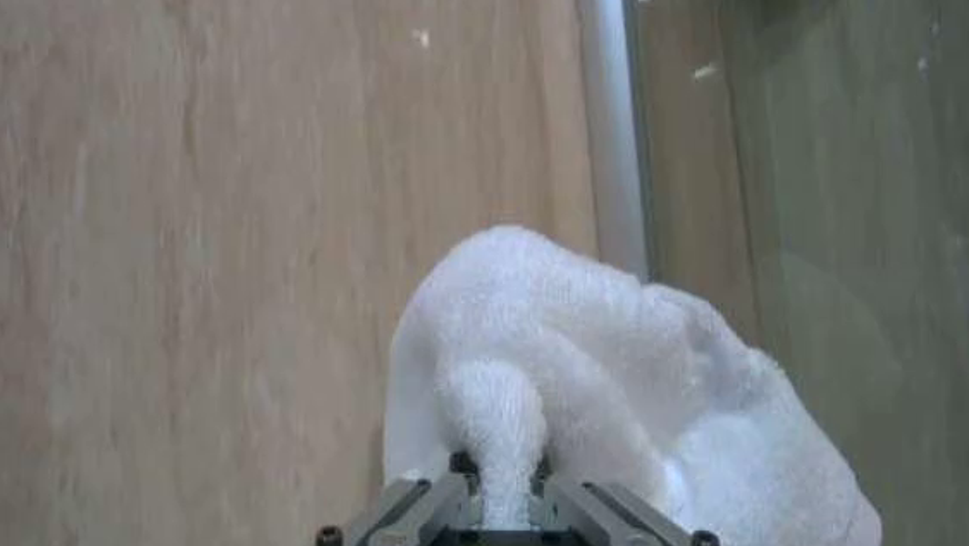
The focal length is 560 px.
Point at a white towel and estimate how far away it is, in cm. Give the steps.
Pixel: (532, 352)
Endpoints: (400, 326), (878, 543)
Apparent span = √((878 − 400)² + (543 − 326)²) = 525 px
Real span ≈ 19.3 cm
Distance = focal length × real span / apparent span = 560 × 19.3 / 525 = 20.6 cm
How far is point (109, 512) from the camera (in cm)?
19.2
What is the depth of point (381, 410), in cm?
28.2
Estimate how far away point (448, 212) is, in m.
0.33
